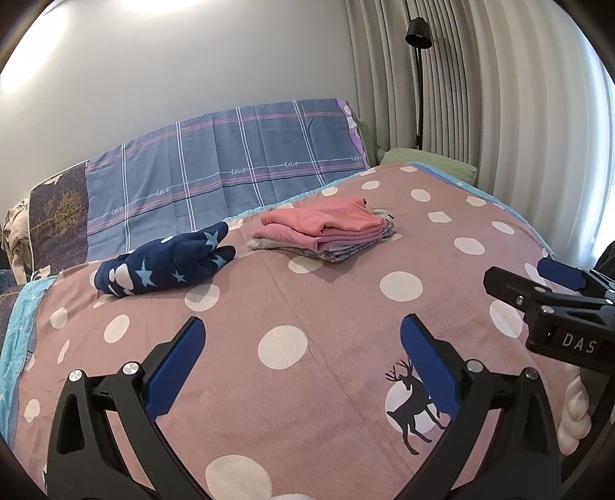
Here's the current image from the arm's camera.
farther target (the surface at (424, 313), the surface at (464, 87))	the surface at (464, 87)
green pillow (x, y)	(430, 161)
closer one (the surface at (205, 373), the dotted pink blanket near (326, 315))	the surface at (205, 373)
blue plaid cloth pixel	(230, 180)
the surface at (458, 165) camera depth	82.8 centimetres
